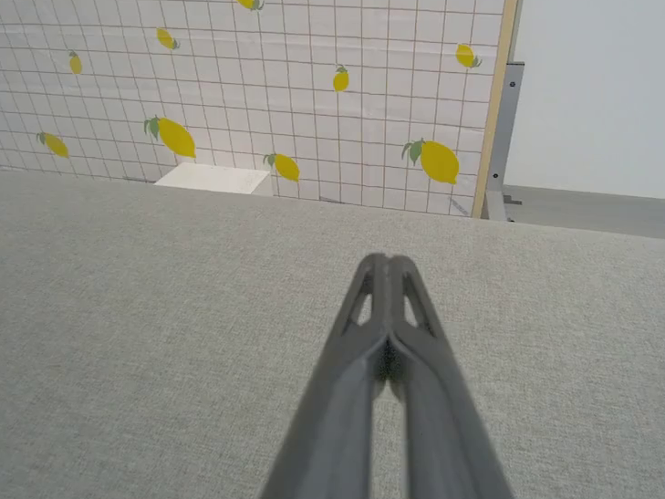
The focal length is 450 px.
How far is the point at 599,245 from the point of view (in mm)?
381

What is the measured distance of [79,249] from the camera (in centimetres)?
38.9

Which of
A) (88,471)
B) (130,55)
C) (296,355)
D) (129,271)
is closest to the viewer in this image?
(88,471)

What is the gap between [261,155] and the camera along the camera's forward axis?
101.7cm

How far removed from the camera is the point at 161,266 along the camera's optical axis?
0.363m

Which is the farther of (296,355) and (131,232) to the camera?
(131,232)

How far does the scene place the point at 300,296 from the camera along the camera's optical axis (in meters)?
0.324

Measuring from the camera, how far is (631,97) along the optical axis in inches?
34.96

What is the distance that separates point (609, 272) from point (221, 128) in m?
0.857

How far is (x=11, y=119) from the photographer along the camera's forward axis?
1150mm

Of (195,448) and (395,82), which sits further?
(395,82)

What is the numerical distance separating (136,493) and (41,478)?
0.163 ft

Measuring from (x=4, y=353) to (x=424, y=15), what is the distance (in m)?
0.763

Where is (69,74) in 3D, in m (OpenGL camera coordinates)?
(-0.589, 0.394, -1.028)

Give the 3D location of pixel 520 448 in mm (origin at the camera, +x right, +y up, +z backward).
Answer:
(95, -100, -223)

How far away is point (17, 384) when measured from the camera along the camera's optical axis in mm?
276

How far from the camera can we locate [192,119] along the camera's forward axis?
3.310 ft

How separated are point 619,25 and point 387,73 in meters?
0.483

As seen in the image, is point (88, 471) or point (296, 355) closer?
point (88, 471)

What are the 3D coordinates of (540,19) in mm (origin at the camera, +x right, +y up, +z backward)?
(425, 470, -857)

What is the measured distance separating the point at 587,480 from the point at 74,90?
47.17 inches

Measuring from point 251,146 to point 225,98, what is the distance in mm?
113

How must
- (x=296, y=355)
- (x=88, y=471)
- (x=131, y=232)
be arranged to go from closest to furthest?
1. (x=88, y=471)
2. (x=296, y=355)
3. (x=131, y=232)
